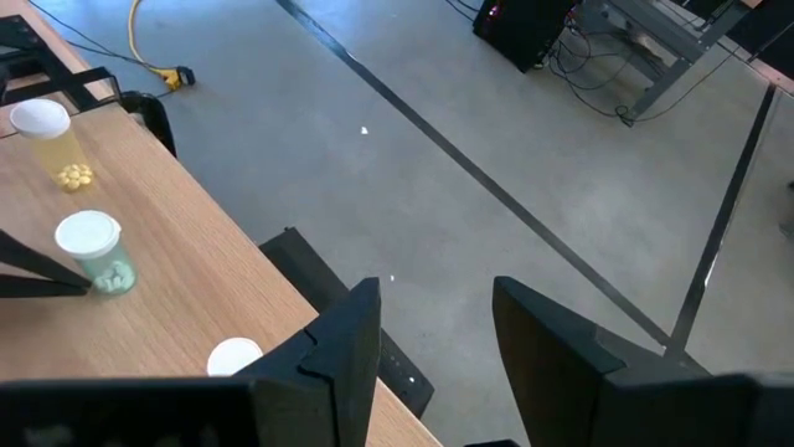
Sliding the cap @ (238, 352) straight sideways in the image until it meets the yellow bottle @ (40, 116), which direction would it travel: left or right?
left

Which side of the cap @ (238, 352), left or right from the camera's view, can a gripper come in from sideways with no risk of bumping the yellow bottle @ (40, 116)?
right

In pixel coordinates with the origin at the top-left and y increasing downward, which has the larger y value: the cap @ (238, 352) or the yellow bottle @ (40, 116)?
the cap

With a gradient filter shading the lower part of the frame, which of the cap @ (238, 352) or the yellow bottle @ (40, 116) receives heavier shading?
the cap

